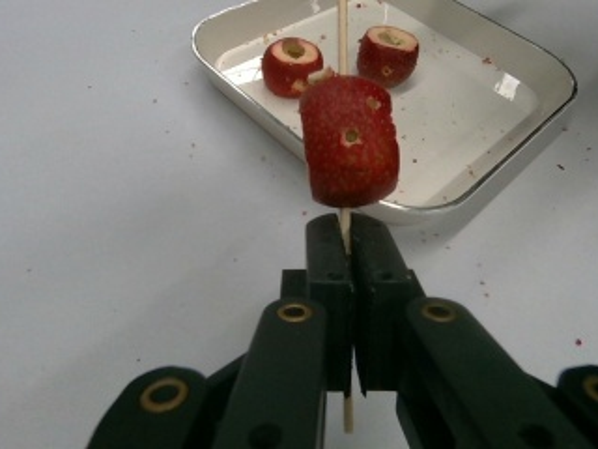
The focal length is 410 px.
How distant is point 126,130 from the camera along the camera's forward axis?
0.176 metres

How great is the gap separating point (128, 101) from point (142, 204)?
0.061 metres

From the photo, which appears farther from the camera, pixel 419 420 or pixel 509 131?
pixel 509 131

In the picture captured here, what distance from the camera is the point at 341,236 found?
3.44 inches

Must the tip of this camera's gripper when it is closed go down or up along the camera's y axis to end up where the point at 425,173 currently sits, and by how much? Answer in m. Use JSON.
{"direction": "up", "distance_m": 0.029}

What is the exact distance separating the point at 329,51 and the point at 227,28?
0.181 ft

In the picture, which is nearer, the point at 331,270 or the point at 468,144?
the point at 331,270

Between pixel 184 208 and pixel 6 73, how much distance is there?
12.0 cm

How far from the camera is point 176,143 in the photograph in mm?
175

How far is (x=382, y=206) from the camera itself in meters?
0.143

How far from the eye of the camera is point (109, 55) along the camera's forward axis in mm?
205

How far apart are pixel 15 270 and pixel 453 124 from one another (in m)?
0.191

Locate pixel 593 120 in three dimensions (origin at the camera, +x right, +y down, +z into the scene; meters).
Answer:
(0.156, -0.055, 0.212)

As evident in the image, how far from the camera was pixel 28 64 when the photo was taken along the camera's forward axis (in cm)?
19.5

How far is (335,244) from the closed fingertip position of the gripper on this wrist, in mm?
28

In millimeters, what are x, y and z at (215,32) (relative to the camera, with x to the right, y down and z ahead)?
(-42, -96, 201)

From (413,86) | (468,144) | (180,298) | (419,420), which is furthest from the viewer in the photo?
(413,86)

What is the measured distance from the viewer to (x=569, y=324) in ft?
0.468

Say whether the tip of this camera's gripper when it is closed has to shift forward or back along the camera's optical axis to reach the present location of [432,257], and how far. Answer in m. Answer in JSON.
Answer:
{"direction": "forward", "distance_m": 0.041}

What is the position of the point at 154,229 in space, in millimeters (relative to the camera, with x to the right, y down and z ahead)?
(-54, 2, 150)

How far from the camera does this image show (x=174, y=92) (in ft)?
0.633

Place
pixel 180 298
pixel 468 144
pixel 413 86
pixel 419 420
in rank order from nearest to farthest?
1. pixel 419 420
2. pixel 180 298
3. pixel 468 144
4. pixel 413 86

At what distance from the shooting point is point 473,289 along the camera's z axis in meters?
0.148

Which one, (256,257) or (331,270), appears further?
(256,257)

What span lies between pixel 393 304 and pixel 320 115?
0.037 metres

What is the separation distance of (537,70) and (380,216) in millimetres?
140

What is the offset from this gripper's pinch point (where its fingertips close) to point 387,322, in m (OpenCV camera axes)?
(0.005, 0.011, -0.039)
